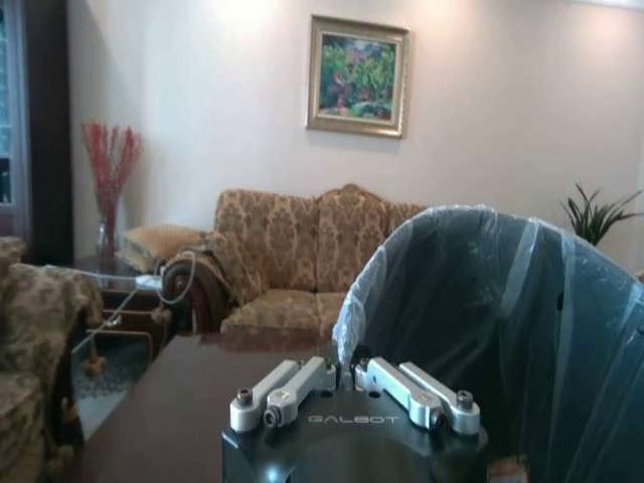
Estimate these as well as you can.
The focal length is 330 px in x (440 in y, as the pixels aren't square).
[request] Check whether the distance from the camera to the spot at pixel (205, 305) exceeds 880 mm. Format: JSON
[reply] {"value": true}
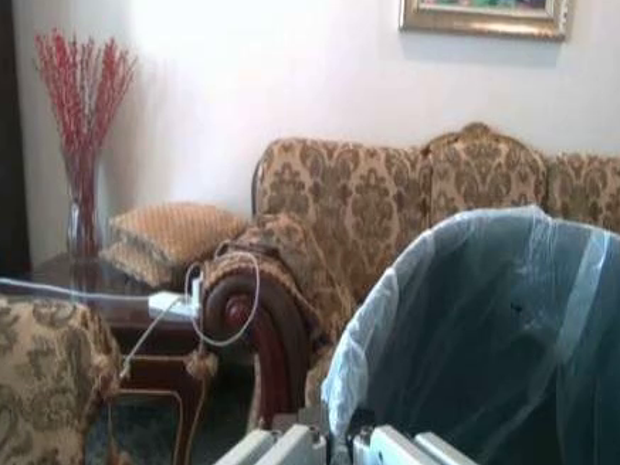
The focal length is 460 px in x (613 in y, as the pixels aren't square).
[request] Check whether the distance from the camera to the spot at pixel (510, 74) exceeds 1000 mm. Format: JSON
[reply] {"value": true}
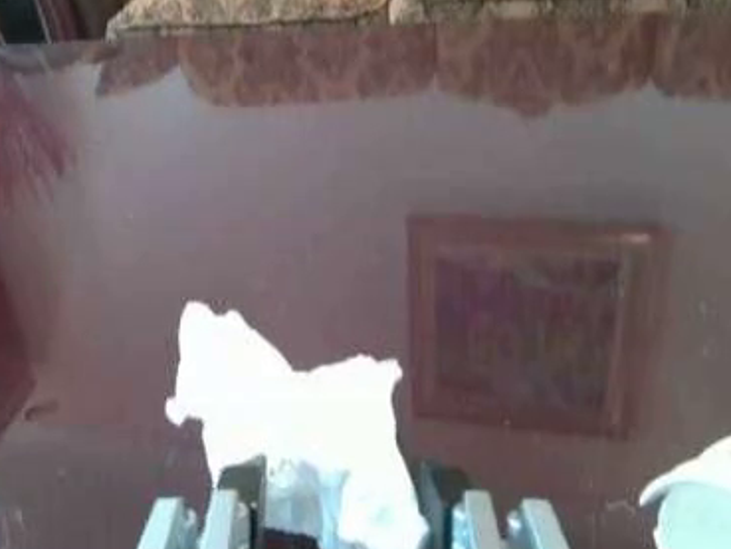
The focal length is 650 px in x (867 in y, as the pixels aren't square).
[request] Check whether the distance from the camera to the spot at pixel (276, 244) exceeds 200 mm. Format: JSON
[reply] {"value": true}
